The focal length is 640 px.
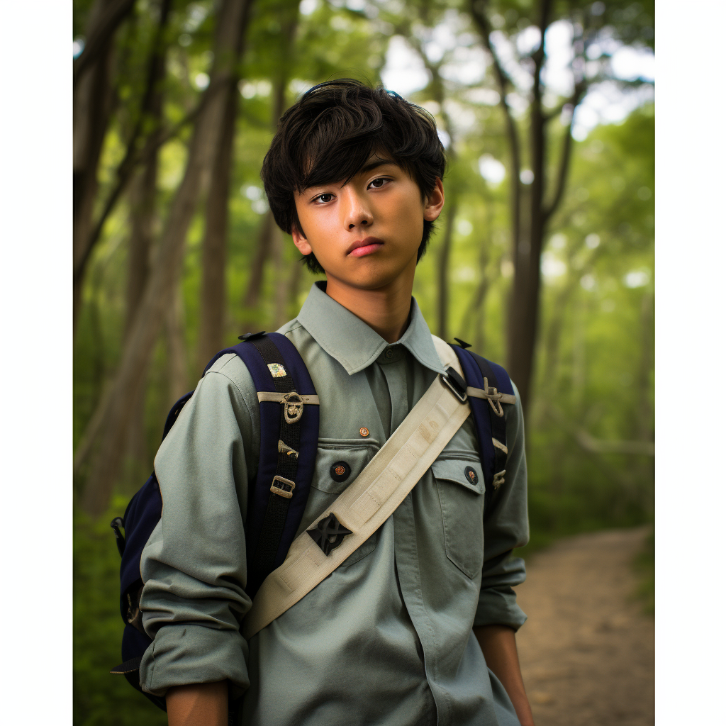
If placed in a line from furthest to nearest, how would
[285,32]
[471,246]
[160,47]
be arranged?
[471,246] > [285,32] > [160,47]

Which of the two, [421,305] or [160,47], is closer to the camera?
[160,47]

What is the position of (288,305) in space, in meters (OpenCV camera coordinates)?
(-1.39, -1.06, 11.87)

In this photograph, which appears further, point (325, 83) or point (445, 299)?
point (445, 299)

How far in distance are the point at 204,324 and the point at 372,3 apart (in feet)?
24.7

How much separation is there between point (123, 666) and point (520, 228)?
1004 centimetres

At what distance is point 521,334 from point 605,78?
4148 millimetres

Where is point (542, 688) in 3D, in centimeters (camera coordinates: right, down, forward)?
(165, 299, 589)

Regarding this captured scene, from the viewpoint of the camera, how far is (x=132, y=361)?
5.61 meters

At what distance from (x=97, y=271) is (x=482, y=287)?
10.8 meters

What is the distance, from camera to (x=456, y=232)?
21.4 meters

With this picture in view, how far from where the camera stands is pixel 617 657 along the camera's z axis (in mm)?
6543

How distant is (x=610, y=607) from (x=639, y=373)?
18364 millimetres

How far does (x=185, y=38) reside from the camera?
287 inches

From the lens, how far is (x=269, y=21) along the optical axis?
6.93 metres

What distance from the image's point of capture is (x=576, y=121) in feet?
32.0

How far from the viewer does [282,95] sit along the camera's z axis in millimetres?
9211

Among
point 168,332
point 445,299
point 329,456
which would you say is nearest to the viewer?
point 329,456

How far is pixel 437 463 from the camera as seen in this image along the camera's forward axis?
5.34 ft

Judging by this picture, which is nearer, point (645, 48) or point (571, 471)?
point (645, 48)

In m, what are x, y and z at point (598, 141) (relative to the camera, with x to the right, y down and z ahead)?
(6.56, -6.16, 17.81)

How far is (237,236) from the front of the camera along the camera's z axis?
1834 cm

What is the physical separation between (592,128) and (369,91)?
1660cm
